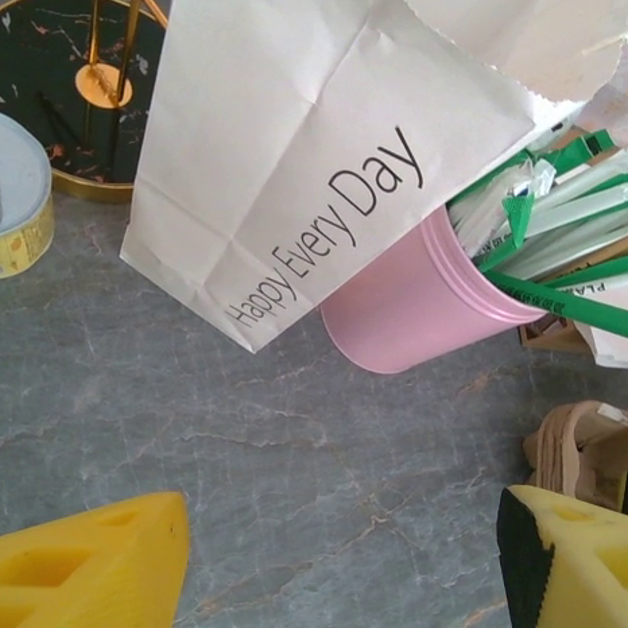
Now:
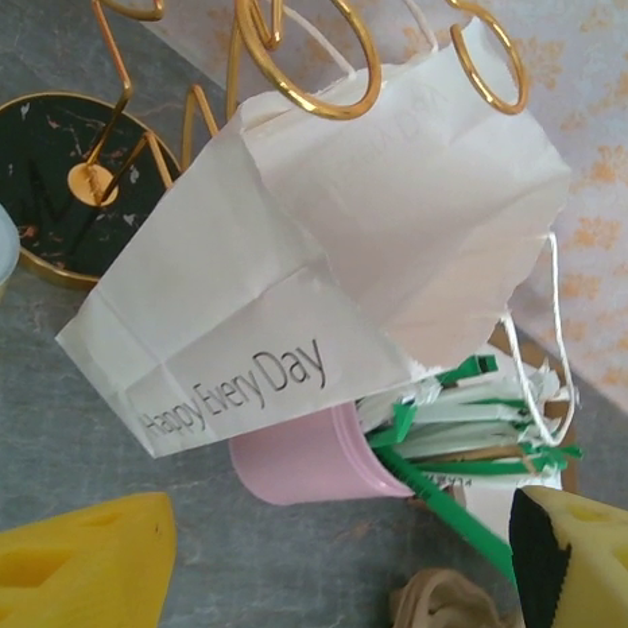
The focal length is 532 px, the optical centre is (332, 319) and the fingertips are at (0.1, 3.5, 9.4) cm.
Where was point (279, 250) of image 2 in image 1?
[328, 16]
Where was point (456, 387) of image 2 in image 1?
[564, 182]
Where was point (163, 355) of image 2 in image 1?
[230, 228]
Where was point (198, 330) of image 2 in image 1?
[259, 178]
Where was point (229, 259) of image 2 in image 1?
[270, 61]
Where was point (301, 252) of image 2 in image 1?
[355, 4]
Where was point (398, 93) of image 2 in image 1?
out of view
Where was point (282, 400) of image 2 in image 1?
[375, 226]
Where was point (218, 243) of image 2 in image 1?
[252, 43]
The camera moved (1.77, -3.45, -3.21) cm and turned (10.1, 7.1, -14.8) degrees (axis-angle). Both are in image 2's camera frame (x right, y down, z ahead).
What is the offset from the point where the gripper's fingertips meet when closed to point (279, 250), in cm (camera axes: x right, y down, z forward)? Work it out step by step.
Same point in image 1: (328, 16)
Lens distortion: small
Without the rotation = (328, 16) rotated by (-10.1, -7.1, 14.8) degrees = (326, 129)
Parallax in y = 129 - 250 = -121 px
Pixels from centre = 129 - 319 = -190 px
Depth = (focal length * move down - pixels from centre * move ahead) / parallax = (532 * (-3.45) - (-190) * (-3.21)) / (-121) = (-1835.4 - 609.9) / (-121) = -2445.3 / (-121) = 20.2 cm
Right of the camera = (x - centre x) * depth / focal length = (279 - 332) * 20.2 / 532 = -2.0 cm
Down from the camera = (y - centre y) * depth / focal length = (250 - 319) * 20.2 / 532 = -2.6 cm
From the fingertips = (right, down, depth) - fingertips = (-2.0, -2.6, 20.2) - (0.1, 3.5, 9.4) = (-2.1, -6.1, 10.8) cm
Between the fingers? no
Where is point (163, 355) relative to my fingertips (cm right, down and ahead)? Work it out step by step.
Same point in image 1: (230, 228)
Lens distortion: small
Without the rotation = (230, 228) rotated by (-10.1, -7.1, 14.8) degrees = (178, 289)
Parallax in y = 289 - 355 = -66 px
Pixels from centre = 289 - 319 = -30 px
Depth = (focal length * move down - pixels from centre * move ahead) / parallax = (532 * (-3.45) - (-30) * (-3.21)) / (-66) = (-1835.4 - 96.3) / (-66) = -1931.7 / (-66) = 29.3 cm
Right of the camera = (x - centre x) * depth / focal length = (163 - 332) * 29.3 / 532 = -9.3 cm
Down from the camera = (y - centre y) * depth / focal length = (355 - 319) * 29.3 / 532 = 2.0 cm
From the fingertips = (right, down, depth) - fingertips = (-9.3, 2.0, 29.3) - (0.1, 3.5, 9.4) = (-9.4, -1.5, 19.9) cm
Between the fingers? no
